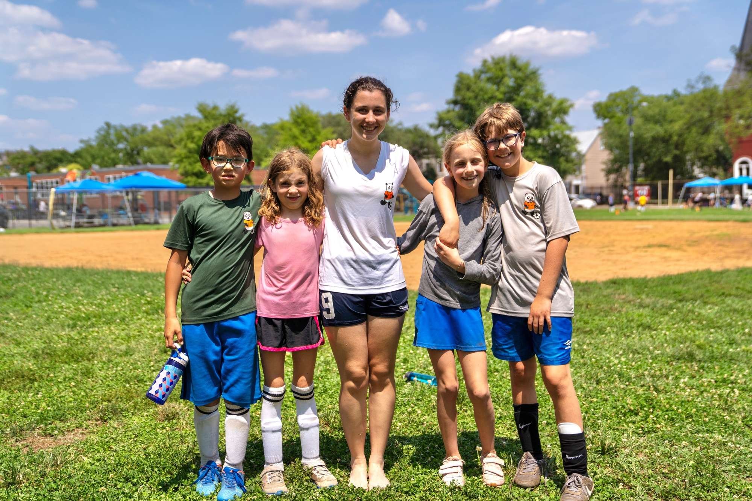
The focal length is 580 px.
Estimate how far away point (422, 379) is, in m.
4.793
